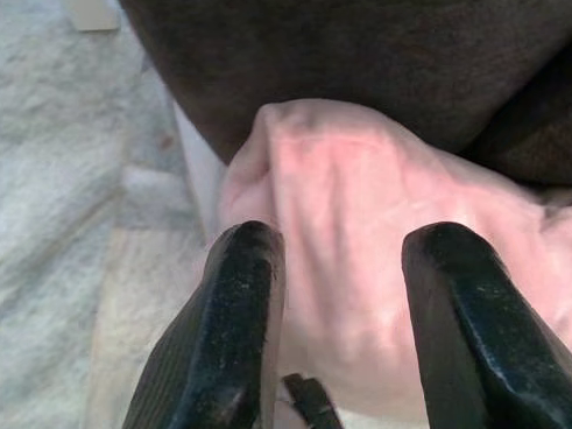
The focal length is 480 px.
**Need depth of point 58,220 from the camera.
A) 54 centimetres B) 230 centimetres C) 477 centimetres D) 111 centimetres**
A) 54 centimetres

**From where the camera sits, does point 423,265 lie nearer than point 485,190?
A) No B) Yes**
B) Yes

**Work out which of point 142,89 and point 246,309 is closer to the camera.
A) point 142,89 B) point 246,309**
B) point 246,309

